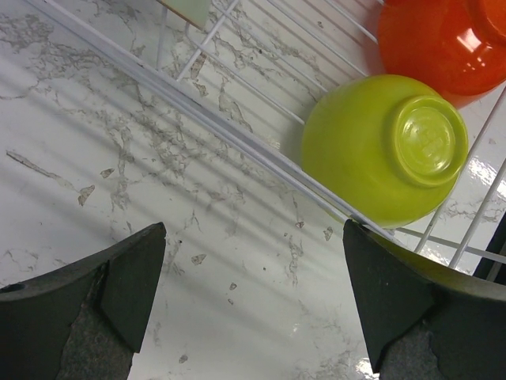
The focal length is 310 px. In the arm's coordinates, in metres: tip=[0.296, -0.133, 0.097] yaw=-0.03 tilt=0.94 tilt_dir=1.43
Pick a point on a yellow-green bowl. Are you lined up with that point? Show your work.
Yellow-green bowl: pixel (385, 142)
Spot straight below the gripper: (238, 221)
Offset right in the image ~ 0.074 m
Offset up in the image ~ 0.046 m
Image right, in the arm's axes = (cos(yaw), sin(yaw)) = (cos(-0.03), sin(-0.03)) = (1.000, -0.030)
Image up, in the arm's axes = (-sin(yaw), cos(yaw)) = (0.030, 1.000)
Move = offset right * image right + offset up * image up = 0.074 * (1.000, -0.030) + 0.046 * (0.030, 1.000) = (0.075, 0.044) m
Target = tip + move = (0.296, -0.133) + (0.075, 0.044) = (0.371, -0.089) m
Length of the move = sqrt(0.075**2 + 0.044**2) = 0.087 m
Lined up (within 0.02 m)? 0.087 >= 0.02, so no
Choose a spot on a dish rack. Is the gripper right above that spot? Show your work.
Dish rack: pixel (288, 102)
Spot straight below the gripper: (238, 221)
Offset right in the image ~ 0.040 m
Offset up in the image ~ 0.093 m
Image right, in the arm's axes = (cos(yaw), sin(yaw)) = (cos(-0.03), sin(-0.03)) = (1.000, -0.030)
Image up, in the arm's axes = (-sin(yaw), cos(yaw)) = (0.030, 1.000)
Move = offset right * image right + offset up * image up = 0.040 * (1.000, -0.030) + 0.093 * (0.030, 1.000) = (0.043, 0.092) m
Target = tip + move = (0.296, -0.133) + (0.043, 0.092) = (0.339, -0.041) m
Length of the move = sqrt(0.043**2 + 0.092**2) = 0.102 m
Lined up (within 0.02 m)? 0.102 >= 0.02, so no
